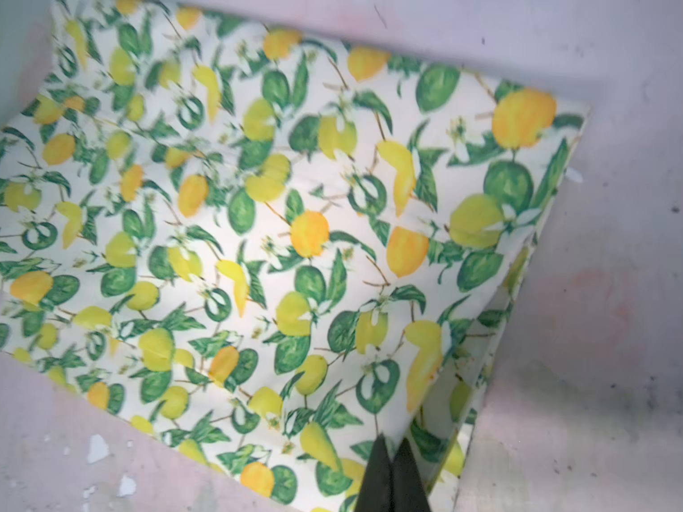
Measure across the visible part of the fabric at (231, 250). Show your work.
Actual span ≈ 23.0 cm
Opposite edges: (166, 443), (304, 34)
Span in the image = √((304 − 166)² + (443 − 34)²) = 432 px
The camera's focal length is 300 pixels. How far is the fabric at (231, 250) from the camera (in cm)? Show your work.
Distance = focal length × actual span / span in the image = 300 × 23.0 / 432 = 16.0 cm
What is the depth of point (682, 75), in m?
0.128
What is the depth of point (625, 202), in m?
0.130
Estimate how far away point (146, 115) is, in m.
0.192
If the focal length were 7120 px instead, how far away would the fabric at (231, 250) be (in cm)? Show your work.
Distance = focal length × actual span / span in the image = 7120 × 23.0 / 432 = 379.1 cm
